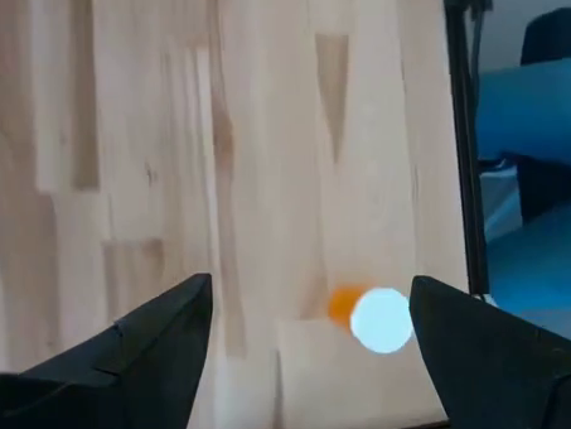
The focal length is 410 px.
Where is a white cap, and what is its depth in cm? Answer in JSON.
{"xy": [382, 328], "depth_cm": 30.3}
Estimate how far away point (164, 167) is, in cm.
33.3
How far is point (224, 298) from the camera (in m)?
0.34
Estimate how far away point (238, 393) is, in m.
0.34
